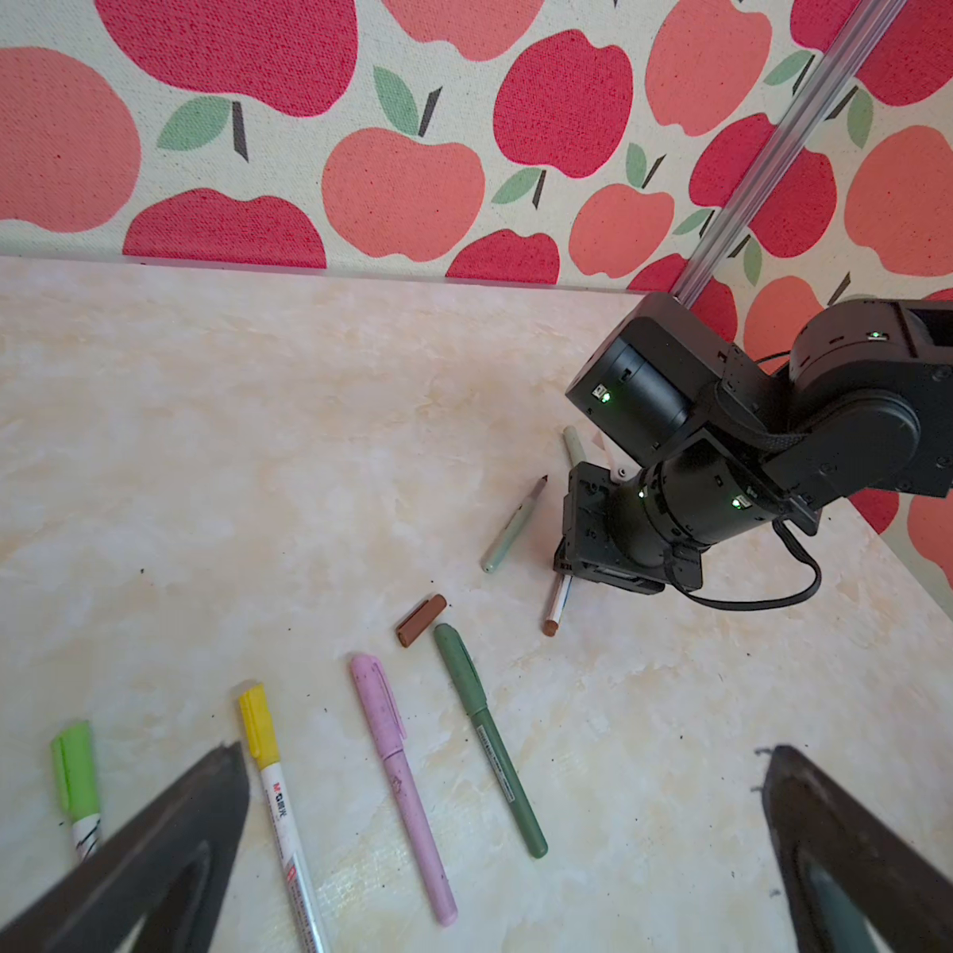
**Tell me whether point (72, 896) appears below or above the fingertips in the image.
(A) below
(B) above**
A

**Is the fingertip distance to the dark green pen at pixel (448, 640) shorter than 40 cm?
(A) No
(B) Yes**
B

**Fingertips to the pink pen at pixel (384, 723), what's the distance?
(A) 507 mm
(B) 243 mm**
B

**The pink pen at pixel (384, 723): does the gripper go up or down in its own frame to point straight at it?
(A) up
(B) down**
B

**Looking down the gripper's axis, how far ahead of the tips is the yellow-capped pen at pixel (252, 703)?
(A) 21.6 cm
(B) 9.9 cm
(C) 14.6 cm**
C

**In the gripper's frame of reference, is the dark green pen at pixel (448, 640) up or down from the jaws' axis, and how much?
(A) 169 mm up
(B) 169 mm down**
B

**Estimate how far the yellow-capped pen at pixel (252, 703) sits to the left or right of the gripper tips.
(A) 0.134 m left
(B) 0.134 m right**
A

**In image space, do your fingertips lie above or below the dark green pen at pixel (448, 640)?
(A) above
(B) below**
B

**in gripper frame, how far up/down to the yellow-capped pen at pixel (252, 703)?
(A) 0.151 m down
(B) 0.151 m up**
A

